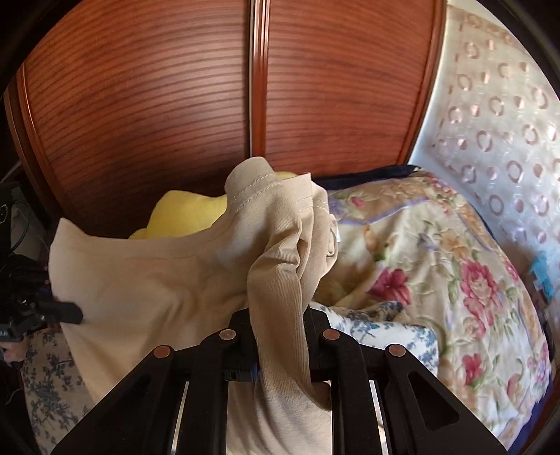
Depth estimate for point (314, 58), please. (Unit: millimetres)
~417 mm
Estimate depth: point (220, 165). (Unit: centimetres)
~59.2 cm
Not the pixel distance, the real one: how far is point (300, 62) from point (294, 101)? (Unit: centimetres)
~11.6 cm
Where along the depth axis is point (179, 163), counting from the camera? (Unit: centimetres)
~53.2 cm
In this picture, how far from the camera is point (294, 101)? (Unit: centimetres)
~51.1 cm
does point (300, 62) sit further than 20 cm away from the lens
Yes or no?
yes
